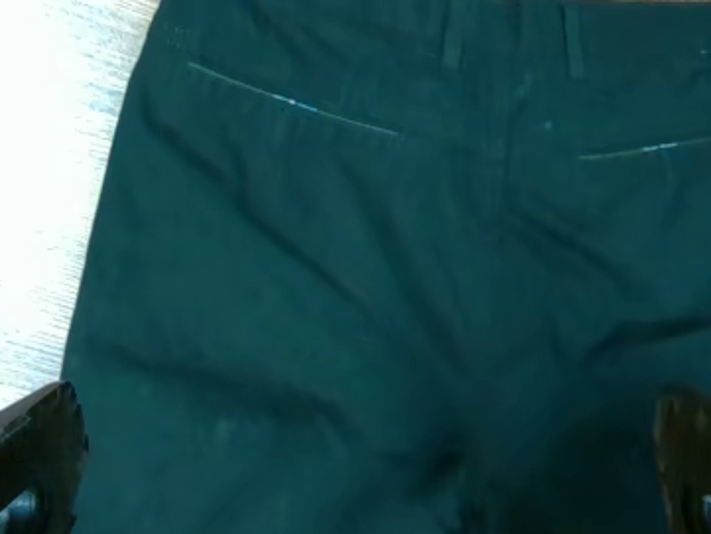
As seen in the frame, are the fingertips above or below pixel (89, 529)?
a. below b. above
b.

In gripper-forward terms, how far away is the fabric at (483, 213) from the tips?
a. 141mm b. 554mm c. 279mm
c.

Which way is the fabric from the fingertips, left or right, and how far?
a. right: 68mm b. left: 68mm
a.

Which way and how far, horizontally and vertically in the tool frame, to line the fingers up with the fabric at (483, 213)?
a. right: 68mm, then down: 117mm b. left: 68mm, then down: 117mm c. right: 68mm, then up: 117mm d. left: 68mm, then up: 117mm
a.

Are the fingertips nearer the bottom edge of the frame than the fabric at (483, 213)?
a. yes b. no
a.

